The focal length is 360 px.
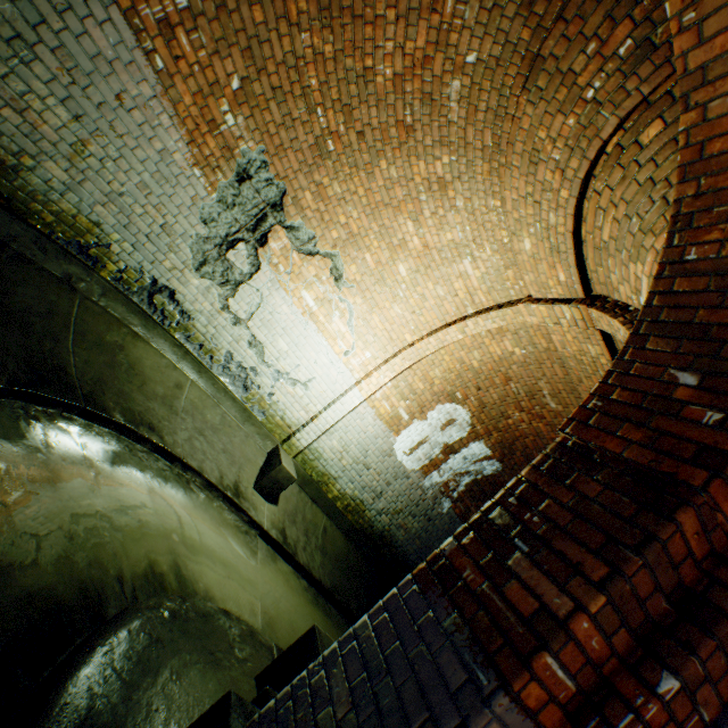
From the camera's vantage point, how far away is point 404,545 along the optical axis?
723cm

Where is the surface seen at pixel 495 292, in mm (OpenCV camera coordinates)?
(1927, -1043, 5340)

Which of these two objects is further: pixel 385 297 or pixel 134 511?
pixel 385 297

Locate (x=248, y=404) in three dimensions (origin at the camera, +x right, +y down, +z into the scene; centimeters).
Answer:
(-183, 64, 578)

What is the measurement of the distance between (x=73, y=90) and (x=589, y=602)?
4422 mm

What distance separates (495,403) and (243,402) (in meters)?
4.36

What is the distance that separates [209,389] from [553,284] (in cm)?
483

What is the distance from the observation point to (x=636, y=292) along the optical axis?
132 inches

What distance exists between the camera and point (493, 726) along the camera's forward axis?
123 cm

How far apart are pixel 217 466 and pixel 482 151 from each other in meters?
4.90

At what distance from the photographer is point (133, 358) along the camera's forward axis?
430cm

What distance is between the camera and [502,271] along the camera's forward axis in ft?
16.5

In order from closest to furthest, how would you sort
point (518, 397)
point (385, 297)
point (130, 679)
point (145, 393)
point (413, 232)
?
point (130, 679)
point (145, 393)
point (413, 232)
point (385, 297)
point (518, 397)

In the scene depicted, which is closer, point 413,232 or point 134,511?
point 134,511

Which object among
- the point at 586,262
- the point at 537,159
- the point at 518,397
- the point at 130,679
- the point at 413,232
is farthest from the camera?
the point at 518,397

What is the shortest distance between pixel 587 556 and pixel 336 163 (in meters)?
4.62

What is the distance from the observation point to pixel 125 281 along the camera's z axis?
13.8ft

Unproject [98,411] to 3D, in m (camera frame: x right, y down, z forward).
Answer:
(-2.41, 0.43, 3.31)

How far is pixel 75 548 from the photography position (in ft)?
7.51

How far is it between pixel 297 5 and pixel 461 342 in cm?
463

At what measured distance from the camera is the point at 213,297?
16.1ft

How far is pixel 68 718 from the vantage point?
1537mm

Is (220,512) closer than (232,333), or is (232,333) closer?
(220,512)
